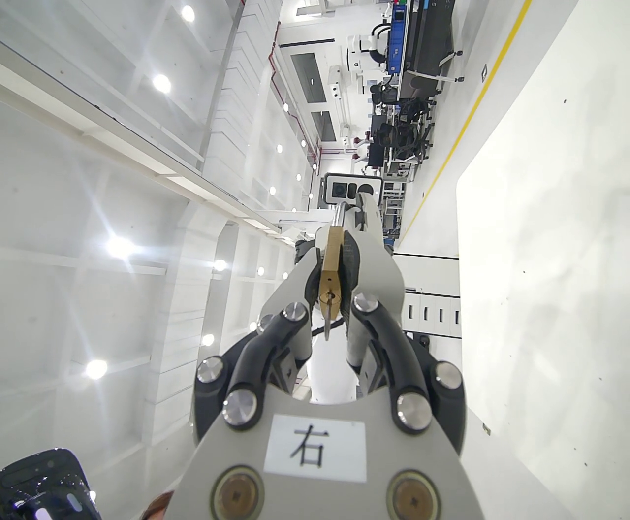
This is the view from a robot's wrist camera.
- How far away does the spot at [203, 211] sit from the point where this was shot in meters? Just the number.
= 4.05
- What is the range offset of the spot at [171, 276] behind the spot at [496, 318] in meters? Just the number.
= 3.32
- For my depth test, please say which of the spot at [557, 308] and the spot at [135, 116] is the farther object.
= spot at [135, 116]
- In this photo, does the spot at [435, 33] lie less than 7 m from the point the shot was taken from? True or false?
= true
- Depth of the spot at [549, 26] from the viewer in meters? Just the number.
= 1.23
- Could you tell me how far apart the spot at [435, 33] and the spot at [557, 308] really are in meters? Just the number.
= 4.20
- For the log: distance between the spot at [549, 26] and the spot at [135, 116] in meters? Just the number.
= 4.37
